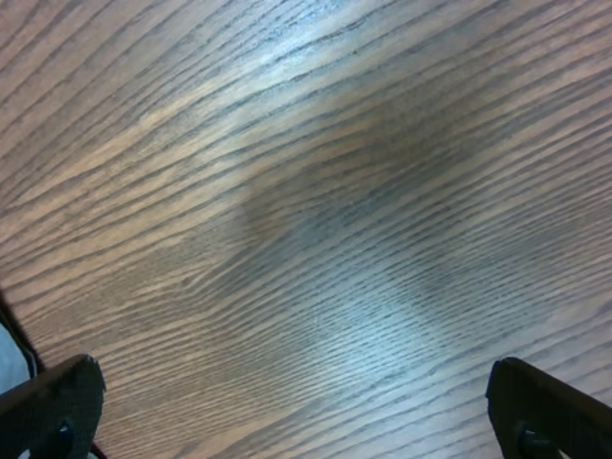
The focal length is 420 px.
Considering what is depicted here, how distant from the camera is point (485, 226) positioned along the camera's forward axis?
7.01 inches

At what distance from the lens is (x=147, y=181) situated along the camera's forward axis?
0.186 m

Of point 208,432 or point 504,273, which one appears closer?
point 504,273

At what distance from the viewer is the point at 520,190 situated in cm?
17.1

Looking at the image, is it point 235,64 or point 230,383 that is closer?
point 235,64

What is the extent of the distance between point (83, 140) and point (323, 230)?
0.378ft

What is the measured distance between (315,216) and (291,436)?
13.1 centimetres

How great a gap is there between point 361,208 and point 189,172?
3.06 inches

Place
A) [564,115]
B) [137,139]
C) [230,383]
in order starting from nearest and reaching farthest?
[564,115]
[137,139]
[230,383]

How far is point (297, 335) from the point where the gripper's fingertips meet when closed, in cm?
11.3

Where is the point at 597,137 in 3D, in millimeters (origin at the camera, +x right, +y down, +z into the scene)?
(113, -36, 162)

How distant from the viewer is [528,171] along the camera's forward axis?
6.64 inches

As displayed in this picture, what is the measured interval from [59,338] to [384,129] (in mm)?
203

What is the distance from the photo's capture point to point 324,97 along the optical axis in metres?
0.166

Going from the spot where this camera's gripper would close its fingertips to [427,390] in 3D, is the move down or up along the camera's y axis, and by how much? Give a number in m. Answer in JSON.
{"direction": "down", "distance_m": 0.047}

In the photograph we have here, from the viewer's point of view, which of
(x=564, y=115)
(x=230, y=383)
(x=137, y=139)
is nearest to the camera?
(x=564, y=115)

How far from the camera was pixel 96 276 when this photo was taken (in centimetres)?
20.7

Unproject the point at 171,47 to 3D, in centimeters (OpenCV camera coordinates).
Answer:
(-5.5, -7.4, 16.6)

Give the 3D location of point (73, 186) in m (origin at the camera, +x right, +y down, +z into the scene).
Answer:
(-0.110, -0.020, 0.191)

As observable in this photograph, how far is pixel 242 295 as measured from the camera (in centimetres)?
20.2

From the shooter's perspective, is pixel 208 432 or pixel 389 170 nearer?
pixel 389 170

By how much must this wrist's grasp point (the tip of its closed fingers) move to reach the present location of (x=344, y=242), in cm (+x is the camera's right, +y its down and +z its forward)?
(2.0, -2.8, 9.2)

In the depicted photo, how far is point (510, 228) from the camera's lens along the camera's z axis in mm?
177

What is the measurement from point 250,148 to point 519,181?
0.112 m

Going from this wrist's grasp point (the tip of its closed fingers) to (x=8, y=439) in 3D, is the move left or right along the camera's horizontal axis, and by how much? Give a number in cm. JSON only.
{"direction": "left", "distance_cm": 4.5}

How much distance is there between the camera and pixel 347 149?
0.567 ft
